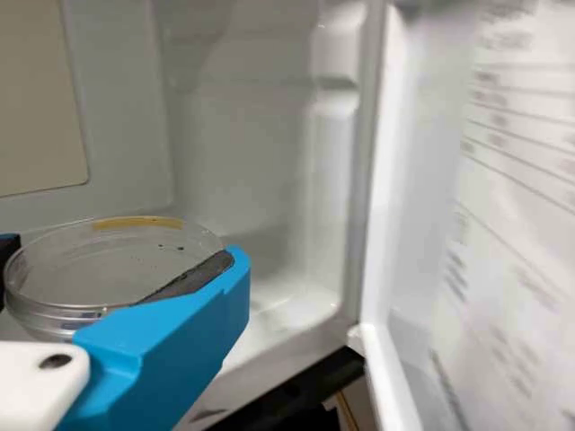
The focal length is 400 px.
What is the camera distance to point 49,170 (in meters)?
0.381

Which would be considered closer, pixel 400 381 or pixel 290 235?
pixel 400 381

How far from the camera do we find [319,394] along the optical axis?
276 millimetres

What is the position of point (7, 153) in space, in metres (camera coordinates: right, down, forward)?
(-0.246, -0.054, 0.358)

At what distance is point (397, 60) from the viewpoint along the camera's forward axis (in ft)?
0.693

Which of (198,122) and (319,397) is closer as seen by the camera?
(319,397)

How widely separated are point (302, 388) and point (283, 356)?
3.5 cm

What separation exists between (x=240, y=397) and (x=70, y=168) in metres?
0.281

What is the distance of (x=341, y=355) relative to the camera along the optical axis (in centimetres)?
29.7

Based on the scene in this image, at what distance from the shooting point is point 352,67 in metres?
0.244

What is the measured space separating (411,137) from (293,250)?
0.455 ft

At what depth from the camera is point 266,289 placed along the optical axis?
315 mm

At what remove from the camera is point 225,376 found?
22.9 centimetres

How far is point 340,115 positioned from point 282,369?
16.5 cm

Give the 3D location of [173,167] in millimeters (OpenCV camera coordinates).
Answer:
(-125, -53, 448)

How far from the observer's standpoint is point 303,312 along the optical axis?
0.938 ft

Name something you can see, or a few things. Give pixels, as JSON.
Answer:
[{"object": "petri dish", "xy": [98, 269]}]

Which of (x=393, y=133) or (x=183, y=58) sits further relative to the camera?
(x=183, y=58)
